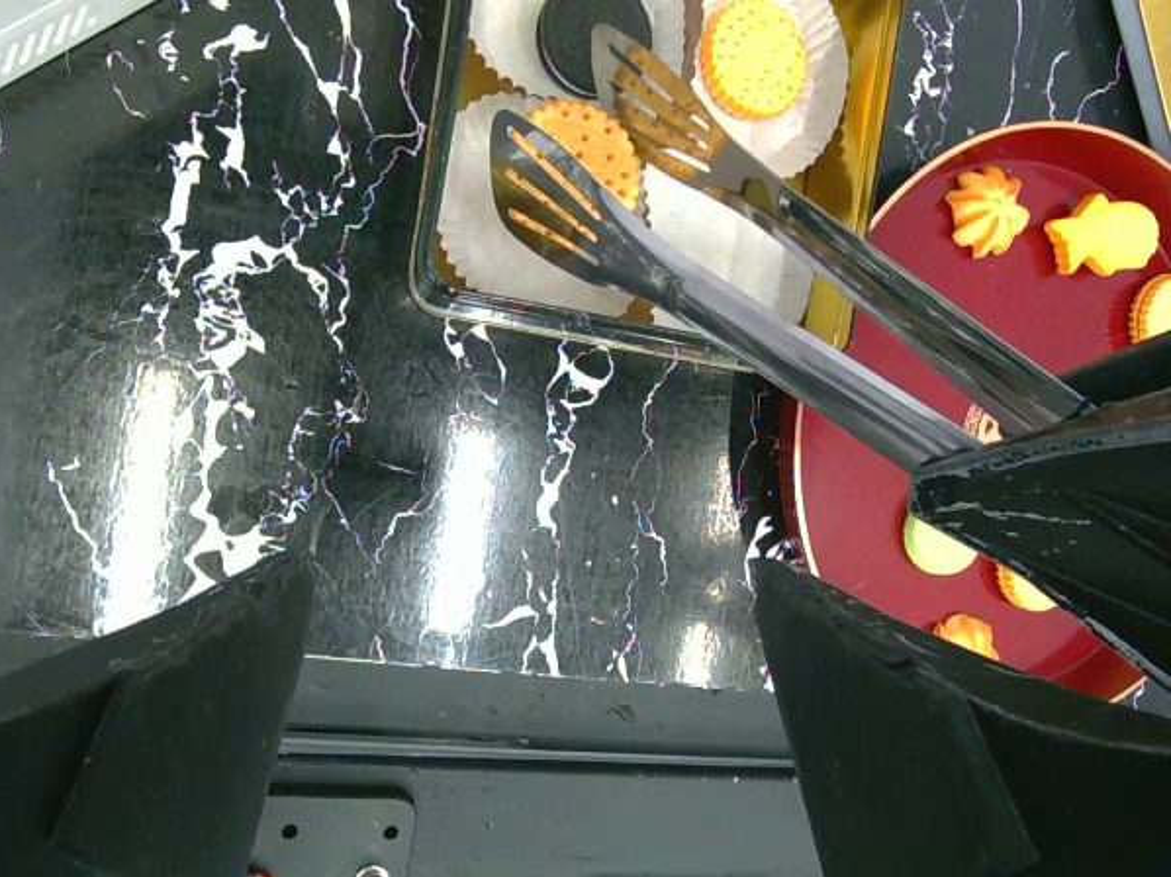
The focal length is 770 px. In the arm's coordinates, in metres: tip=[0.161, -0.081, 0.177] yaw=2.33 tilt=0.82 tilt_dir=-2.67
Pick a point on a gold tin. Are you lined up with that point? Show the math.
Gold tin: at (562, 327)
Going straight down, the gripper lands at: (419, 488)
Error right in the picture ≈ 0.048 m
Error up in the picture ≈ 0.062 m
Picture right, in the arm's axes = (cos(yaw), sin(yaw)) = (cos(2.33), sin(2.33)) = (-0.688, 0.725)
Picture up, in the arm's axes = (-sin(yaw), cos(yaw)) = (-0.725, -0.688)
Move = error right · picture right + error up · picture up = 0.048 · (-0.688, 0.725) + 0.062 · (-0.725, -0.688) = (-0.078, -0.008) m
New position = tip + move = (0.161, -0.081) + (-0.078, -0.008) = (0.083, -0.089) m
Distance to move = √((-0.078)² + (-0.008)²) = 0.078 m
Lined up (within 0.02 m)? 0.078 ≥ 0.02, so no
